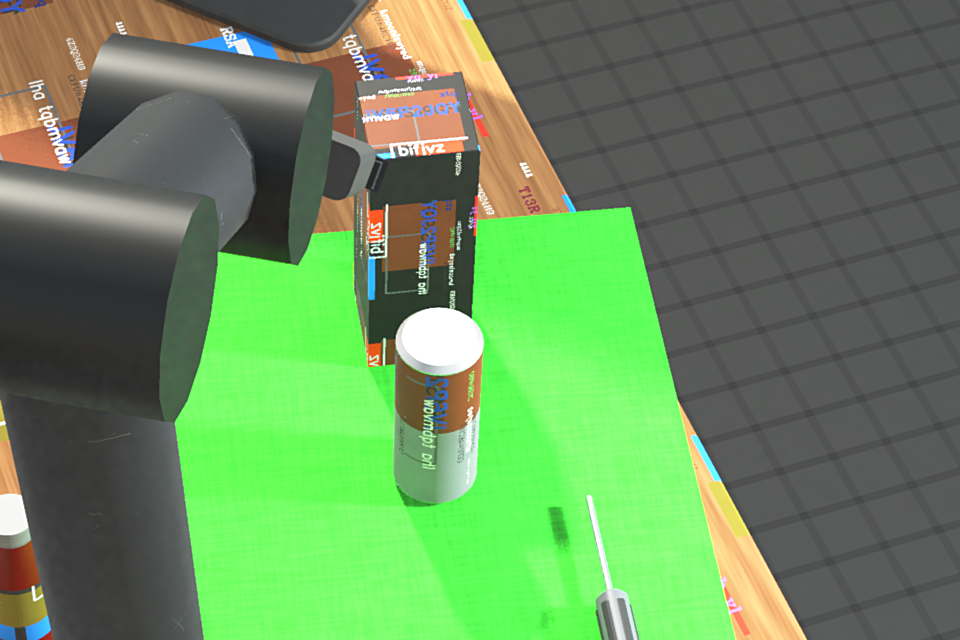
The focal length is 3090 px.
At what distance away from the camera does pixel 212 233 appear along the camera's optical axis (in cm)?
127.8

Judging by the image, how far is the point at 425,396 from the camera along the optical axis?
1863 mm

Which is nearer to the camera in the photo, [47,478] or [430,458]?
[47,478]

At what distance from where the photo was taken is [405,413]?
188.7 centimetres

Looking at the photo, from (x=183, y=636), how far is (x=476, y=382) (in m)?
0.44

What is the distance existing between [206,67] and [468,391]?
48.0 cm

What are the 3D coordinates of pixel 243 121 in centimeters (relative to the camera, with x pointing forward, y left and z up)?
(141.6, 10.8, 9.1)

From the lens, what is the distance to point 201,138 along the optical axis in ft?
4.50

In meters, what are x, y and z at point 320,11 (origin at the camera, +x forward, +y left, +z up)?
(2.225, 0.115, 0.222)

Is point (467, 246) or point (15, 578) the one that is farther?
point (467, 246)

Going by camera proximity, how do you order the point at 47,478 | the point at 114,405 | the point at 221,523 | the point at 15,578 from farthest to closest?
1. the point at 221,523
2. the point at 15,578
3. the point at 47,478
4. the point at 114,405

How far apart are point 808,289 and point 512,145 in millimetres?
1132

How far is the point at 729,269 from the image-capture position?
10.675ft

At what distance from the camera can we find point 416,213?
1.91 m

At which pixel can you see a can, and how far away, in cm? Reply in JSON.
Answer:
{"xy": [437, 404], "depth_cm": 186.7}

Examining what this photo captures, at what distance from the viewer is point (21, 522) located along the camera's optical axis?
1.78m

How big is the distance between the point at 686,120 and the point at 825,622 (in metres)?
0.68

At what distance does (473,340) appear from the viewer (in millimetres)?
1859
